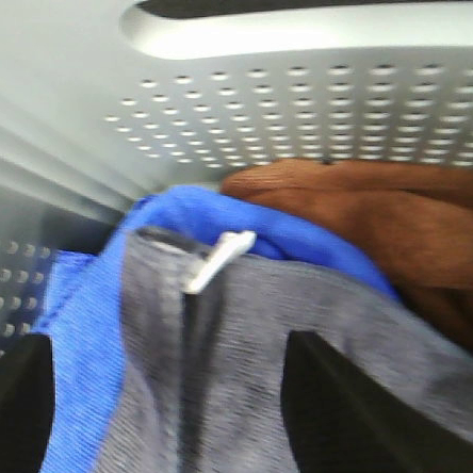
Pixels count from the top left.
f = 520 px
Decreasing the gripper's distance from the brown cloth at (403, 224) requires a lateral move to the right.
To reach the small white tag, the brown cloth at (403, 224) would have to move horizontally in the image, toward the left.
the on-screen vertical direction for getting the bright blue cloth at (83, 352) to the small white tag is up
